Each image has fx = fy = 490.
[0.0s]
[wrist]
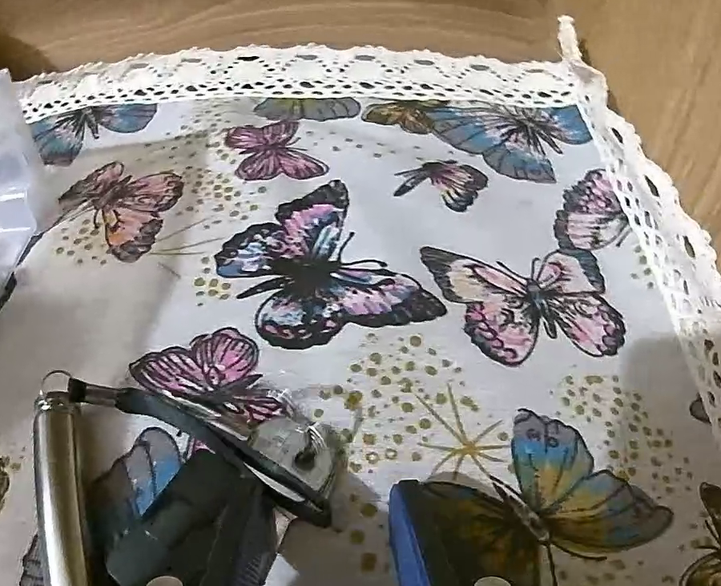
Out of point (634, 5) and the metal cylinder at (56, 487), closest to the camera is the metal cylinder at (56, 487).
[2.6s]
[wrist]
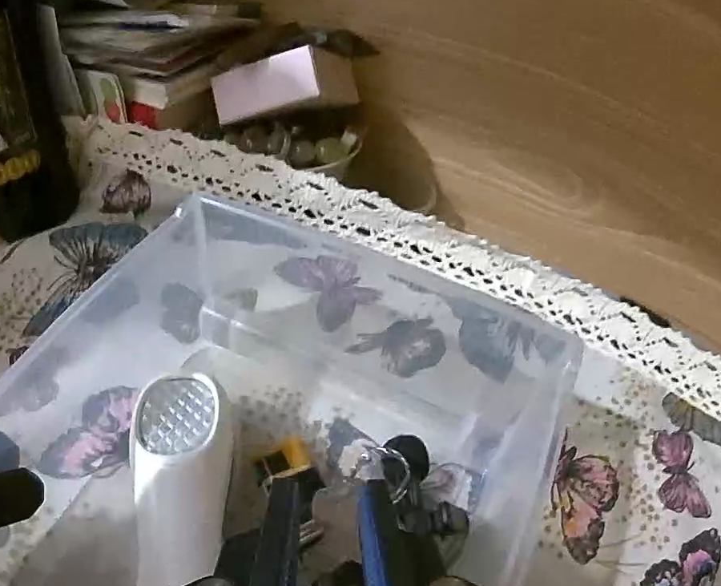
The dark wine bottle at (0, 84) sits 21.5 centimetres from the camera.
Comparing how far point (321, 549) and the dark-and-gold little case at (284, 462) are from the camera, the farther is the dark-and-gold little case at (284, 462).
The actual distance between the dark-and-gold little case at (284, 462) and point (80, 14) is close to 29.8 centimetres.
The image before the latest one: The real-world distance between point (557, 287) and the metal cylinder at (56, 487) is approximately 17.4 centimetres.
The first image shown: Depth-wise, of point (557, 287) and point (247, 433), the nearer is point (247, 433).
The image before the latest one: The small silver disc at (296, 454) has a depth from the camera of 12.4 centimetres.
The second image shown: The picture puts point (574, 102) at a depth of 27.3 centimetres.
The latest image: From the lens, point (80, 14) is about 24.5 centimetres away.
